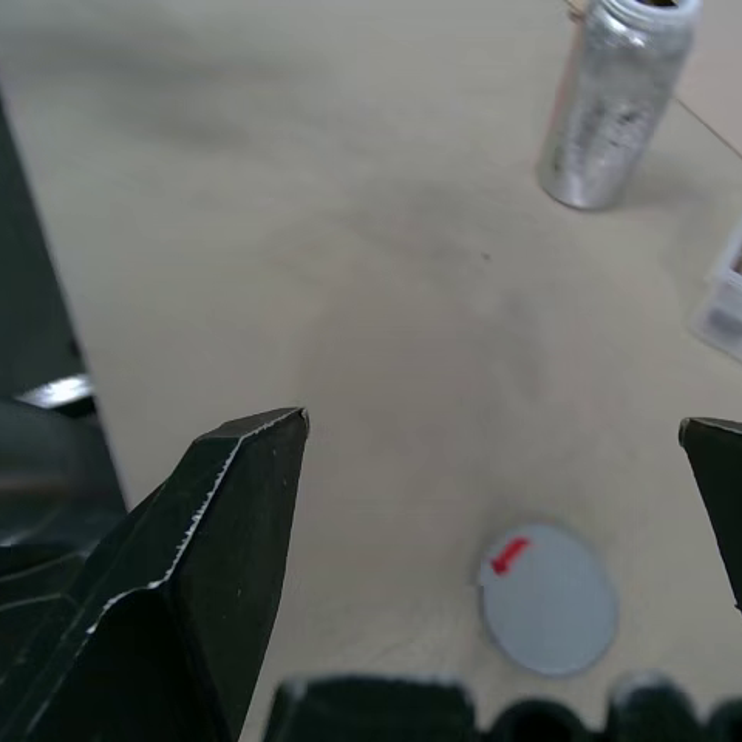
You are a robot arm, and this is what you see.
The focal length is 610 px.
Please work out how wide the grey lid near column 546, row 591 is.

51 mm

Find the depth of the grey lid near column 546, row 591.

232 mm

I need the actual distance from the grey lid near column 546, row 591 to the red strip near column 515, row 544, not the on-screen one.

21 mm

